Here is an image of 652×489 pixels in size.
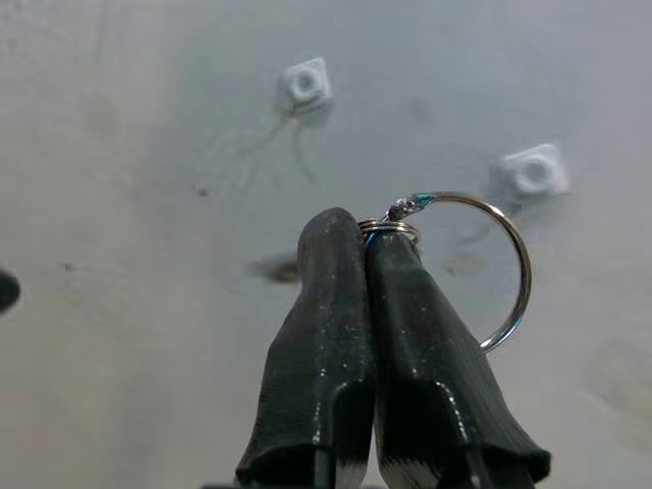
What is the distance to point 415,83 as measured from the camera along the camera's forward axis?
0.365m

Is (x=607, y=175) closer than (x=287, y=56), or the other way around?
(x=607, y=175)

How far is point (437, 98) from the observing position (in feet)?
1.179

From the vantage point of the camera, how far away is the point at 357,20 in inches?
14.85

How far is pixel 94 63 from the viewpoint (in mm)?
498

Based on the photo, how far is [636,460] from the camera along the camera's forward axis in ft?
1.092

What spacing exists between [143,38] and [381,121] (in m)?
0.302

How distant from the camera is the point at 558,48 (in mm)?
324

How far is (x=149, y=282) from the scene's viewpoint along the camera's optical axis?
0.505 meters

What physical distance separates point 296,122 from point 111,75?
0.256 meters

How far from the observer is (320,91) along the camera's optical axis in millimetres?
398

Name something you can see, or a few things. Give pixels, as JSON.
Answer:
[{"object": "ring", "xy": [509, 268]}]

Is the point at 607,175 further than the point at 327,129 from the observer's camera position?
No

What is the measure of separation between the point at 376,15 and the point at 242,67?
0.145 meters

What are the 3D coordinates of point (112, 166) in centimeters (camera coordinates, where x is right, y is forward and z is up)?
(-26.5, 50.7, 9.1)

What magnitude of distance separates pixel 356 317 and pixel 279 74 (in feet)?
1.289

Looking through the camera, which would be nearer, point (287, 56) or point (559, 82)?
point (559, 82)

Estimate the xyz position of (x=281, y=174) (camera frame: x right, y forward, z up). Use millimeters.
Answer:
(-46, 425, 68)
